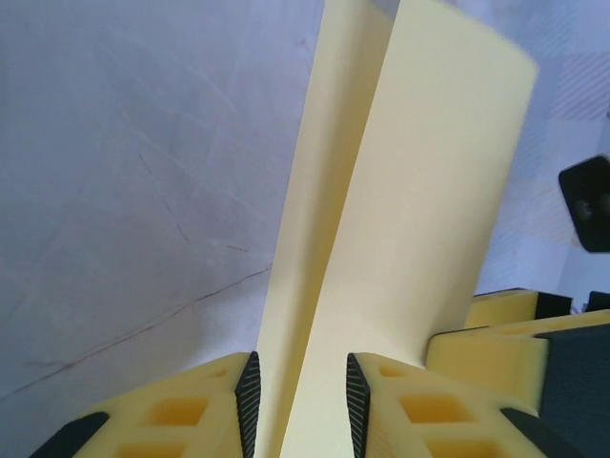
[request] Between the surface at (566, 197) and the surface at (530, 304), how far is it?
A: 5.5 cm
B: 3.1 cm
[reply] A
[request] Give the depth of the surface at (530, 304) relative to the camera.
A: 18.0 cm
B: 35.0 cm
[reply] A
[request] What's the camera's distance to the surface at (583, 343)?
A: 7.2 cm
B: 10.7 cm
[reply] B
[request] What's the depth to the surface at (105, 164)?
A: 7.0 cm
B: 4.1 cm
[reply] A
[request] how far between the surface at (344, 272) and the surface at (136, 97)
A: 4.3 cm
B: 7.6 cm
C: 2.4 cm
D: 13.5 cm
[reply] B
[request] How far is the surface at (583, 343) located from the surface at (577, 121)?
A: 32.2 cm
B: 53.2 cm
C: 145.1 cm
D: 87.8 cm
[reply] A
